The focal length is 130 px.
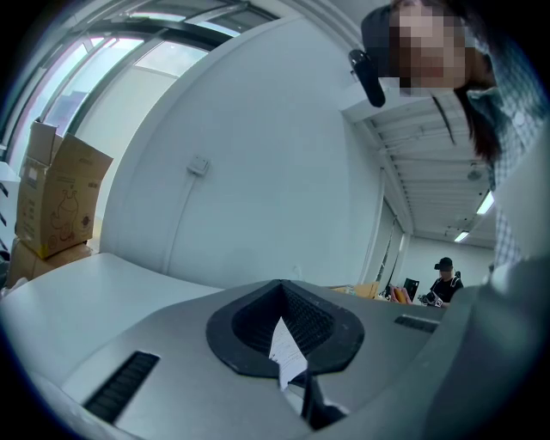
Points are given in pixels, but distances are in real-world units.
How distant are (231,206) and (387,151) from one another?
2123mm

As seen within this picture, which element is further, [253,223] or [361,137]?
[361,137]

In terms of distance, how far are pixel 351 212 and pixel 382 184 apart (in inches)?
40.08

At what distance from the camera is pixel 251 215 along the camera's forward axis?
67.8 centimetres

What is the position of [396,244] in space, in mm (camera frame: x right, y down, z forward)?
(3598, 763, 3049)

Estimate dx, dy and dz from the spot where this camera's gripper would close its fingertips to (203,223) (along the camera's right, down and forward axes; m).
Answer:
(-0.355, -0.035, 0.454)

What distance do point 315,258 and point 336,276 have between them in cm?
42.1

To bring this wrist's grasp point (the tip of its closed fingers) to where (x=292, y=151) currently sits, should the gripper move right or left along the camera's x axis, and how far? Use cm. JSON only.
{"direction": "right", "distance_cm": 9.2}

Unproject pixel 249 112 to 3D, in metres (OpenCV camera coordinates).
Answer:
(-0.155, -0.612, 0.609)

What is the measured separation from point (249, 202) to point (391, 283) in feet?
17.125

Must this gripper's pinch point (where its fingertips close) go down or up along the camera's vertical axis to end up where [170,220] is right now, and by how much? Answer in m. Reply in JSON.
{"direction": "up", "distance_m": 0.048}

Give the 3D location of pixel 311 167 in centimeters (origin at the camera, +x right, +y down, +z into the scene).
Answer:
(24.2, -36.4, 85.5)

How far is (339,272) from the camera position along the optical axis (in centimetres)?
115.4

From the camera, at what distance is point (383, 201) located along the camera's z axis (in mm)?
2116

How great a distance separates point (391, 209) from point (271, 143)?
3.109 m

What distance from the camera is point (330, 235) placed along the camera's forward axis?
3.336 feet

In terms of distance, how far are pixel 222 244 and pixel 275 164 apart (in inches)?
20.81

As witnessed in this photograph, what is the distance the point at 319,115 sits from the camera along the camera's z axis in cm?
86.1

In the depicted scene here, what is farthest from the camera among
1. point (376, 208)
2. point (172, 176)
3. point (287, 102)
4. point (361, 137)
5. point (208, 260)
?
point (376, 208)

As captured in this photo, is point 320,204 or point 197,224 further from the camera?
point 320,204

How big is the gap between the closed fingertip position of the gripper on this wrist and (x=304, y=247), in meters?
0.805

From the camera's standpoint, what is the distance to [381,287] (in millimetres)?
2877

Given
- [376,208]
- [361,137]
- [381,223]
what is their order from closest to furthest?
1. [361,137]
2. [376,208]
3. [381,223]

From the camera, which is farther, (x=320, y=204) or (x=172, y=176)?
(x=320, y=204)

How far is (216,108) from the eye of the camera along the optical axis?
52.3cm

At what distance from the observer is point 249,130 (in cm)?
62.4

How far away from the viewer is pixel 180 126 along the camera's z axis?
1.500ft
